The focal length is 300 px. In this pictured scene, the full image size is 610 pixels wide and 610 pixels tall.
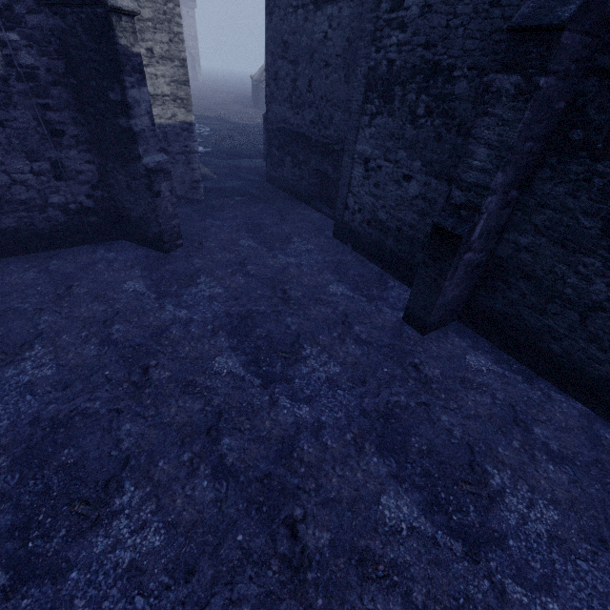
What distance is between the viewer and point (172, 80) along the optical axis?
30.1ft

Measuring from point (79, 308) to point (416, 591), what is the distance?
279 inches

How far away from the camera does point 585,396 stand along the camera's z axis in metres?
5.10

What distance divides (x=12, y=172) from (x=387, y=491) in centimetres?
956

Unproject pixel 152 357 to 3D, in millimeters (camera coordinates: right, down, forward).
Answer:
(-2644, 920, 5305)

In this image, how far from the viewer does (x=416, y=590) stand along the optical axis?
123 inches

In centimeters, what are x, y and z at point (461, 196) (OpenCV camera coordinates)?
(251, -173, 488)

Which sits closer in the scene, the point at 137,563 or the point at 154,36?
the point at 137,563

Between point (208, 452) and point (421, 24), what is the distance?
815 cm

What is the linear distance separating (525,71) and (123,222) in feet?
29.0

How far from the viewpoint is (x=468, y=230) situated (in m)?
4.88

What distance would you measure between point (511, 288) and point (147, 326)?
6.91 m

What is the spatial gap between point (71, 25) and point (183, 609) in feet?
30.2

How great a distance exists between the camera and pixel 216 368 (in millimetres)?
5227

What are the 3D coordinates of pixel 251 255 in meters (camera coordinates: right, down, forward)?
(-1.49, -1.35, 8.41)

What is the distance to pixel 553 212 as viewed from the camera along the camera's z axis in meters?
4.78

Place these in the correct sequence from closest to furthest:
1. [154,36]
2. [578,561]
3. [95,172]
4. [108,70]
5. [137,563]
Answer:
[137,563], [578,561], [108,70], [95,172], [154,36]

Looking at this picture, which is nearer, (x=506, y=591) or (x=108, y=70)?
(x=506, y=591)

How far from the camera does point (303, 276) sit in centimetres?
775

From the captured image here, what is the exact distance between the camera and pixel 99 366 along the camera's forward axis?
5078 millimetres

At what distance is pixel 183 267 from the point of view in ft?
25.2

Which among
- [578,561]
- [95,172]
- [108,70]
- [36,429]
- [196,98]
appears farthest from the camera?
[196,98]

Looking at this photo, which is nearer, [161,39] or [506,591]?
[506,591]
